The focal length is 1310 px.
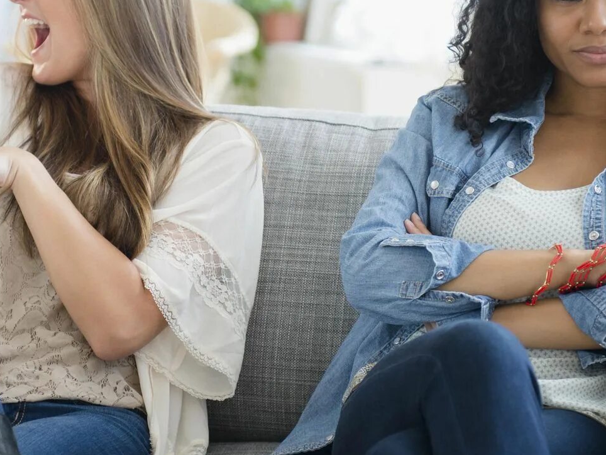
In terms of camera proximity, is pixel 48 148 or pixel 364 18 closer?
pixel 48 148

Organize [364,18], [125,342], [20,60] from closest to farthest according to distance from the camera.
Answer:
[125,342]
[20,60]
[364,18]

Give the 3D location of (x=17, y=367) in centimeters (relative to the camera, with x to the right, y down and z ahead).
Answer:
(-38, 19, 173)

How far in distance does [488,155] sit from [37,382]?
674 millimetres

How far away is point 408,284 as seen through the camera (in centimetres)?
162

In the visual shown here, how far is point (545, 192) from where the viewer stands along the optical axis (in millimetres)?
1747

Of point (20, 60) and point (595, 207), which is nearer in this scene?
point (595, 207)

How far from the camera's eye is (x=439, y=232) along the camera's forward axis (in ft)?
5.80

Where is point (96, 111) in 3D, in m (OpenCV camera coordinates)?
(-0.29, -0.17, 1.85)

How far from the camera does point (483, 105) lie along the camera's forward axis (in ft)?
5.95

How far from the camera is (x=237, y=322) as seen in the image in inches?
69.1

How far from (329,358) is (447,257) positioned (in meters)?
0.36

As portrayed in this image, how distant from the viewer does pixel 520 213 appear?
1.72m

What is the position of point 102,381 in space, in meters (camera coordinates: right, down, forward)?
(-0.27, 0.20, 1.74)

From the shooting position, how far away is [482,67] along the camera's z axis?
72.4 inches

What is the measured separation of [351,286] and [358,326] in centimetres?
13

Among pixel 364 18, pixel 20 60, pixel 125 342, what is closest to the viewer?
pixel 125 342

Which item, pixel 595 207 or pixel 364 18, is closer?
pixel 595 207

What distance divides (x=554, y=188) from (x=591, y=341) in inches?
9.8

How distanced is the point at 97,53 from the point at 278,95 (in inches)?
168

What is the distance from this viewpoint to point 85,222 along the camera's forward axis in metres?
1.69

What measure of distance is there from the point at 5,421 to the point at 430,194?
68 cm

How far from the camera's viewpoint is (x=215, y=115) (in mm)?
1916
